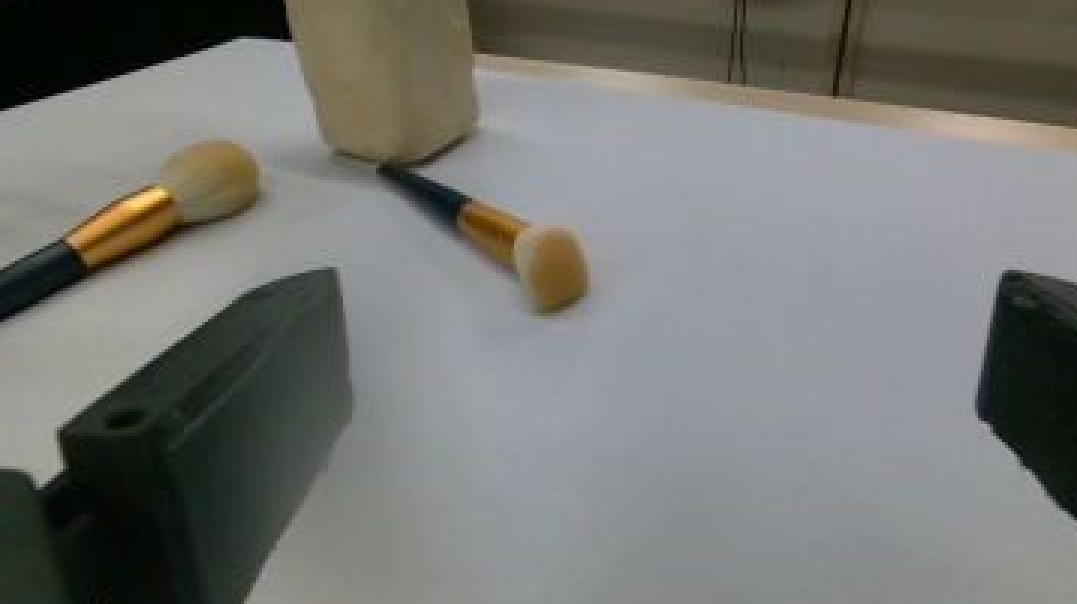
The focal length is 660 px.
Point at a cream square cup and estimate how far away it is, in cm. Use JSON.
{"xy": [377, 1], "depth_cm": 33.1}
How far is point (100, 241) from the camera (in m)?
0.301
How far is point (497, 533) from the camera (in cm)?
18.5
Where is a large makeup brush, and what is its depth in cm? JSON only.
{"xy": [203, 190], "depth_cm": 32.8}
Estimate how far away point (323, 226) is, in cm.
33.4
